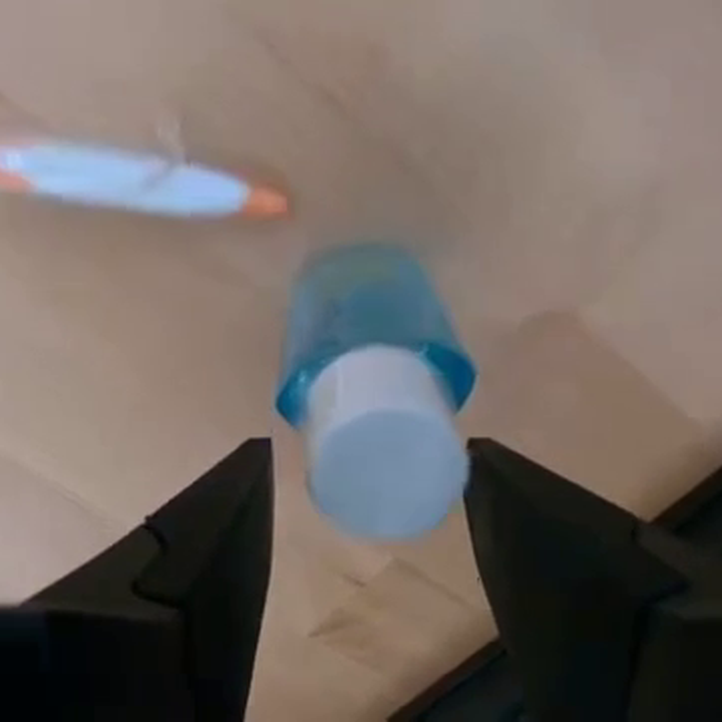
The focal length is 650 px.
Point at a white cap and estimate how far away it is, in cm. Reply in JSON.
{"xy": [388, 458], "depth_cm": 9.3}
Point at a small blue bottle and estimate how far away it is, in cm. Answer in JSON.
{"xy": [380, 370], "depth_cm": 10.1}
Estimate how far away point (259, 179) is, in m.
0.16
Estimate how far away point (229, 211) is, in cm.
16.2
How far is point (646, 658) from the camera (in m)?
0.06
